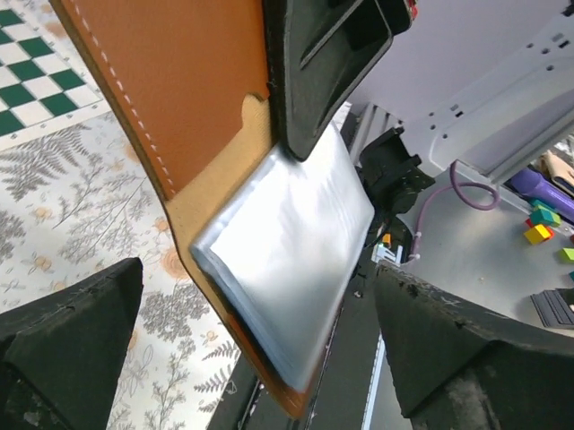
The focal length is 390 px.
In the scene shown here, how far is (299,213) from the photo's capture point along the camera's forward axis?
14.0cm

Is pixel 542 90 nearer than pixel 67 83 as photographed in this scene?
Yes

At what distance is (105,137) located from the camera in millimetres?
498

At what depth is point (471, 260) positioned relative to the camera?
2.129 feet

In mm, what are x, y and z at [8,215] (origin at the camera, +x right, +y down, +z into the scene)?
(-299, 0, 391)

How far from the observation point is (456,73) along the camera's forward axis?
71.7 cm

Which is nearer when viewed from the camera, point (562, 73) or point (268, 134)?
point (268, 134)

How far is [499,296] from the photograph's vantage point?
2.050ft

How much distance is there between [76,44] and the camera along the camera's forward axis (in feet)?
0.24

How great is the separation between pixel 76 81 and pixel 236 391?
47.1 centimetres

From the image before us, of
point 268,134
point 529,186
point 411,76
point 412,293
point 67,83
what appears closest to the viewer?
point 412,293

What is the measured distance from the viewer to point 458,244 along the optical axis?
0.66 m

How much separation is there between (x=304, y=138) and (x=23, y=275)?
359 millimetres

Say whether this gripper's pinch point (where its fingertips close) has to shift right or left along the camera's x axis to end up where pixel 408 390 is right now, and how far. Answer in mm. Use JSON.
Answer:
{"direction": "right", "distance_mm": 48}

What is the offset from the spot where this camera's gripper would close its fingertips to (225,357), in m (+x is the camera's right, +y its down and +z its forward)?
(-0.053, 0.131, 0.254)

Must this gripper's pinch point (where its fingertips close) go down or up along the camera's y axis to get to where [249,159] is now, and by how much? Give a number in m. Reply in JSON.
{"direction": "up", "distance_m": 0.039}

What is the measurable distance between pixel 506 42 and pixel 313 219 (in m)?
0.68

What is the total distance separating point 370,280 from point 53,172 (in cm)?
42.8

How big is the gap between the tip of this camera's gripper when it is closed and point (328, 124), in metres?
0.06

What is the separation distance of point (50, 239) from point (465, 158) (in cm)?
75.4

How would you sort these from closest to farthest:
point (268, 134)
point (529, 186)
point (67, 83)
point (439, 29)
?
point (268, 134) < point (67, 83) < point (439, 29) < point (529, 186)

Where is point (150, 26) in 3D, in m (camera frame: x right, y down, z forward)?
(-0.032, -0.044, 0.088)

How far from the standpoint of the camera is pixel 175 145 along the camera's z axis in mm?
96

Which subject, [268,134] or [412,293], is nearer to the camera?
[412,293]

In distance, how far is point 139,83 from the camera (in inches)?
3.36

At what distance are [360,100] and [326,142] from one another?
0.69m

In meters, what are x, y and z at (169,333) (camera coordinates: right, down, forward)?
(-0.122, 0.124, 0.393)
